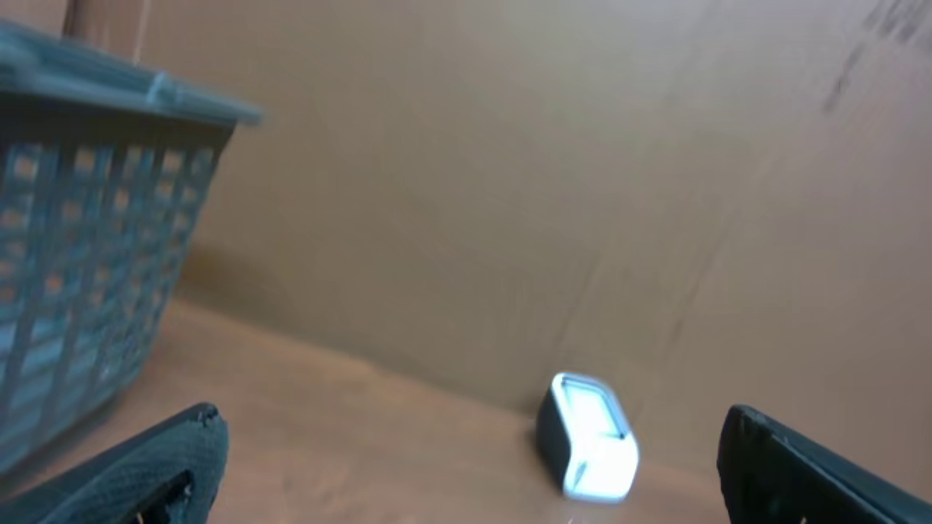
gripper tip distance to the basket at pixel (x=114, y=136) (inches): 9.5
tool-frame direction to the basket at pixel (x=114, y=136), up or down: up
